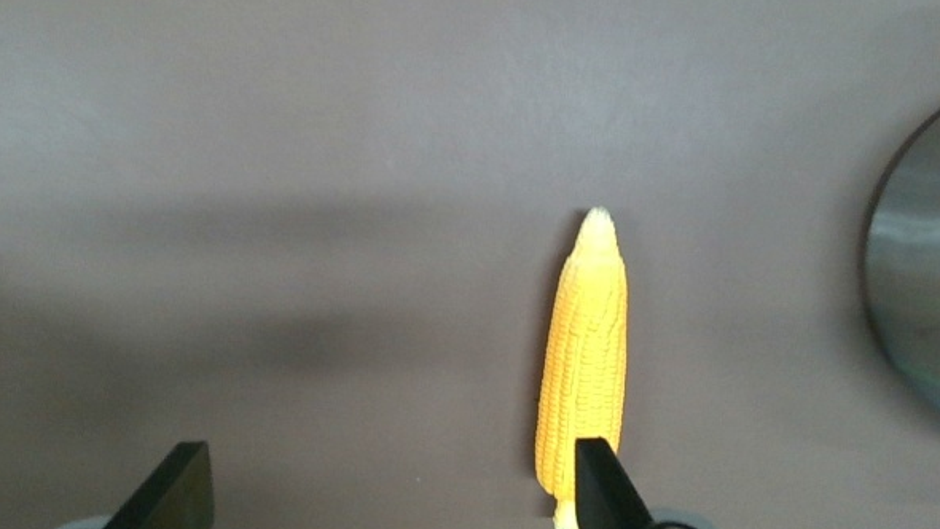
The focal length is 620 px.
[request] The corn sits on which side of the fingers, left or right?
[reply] right
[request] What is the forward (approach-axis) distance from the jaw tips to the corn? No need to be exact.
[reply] 20 cm more.
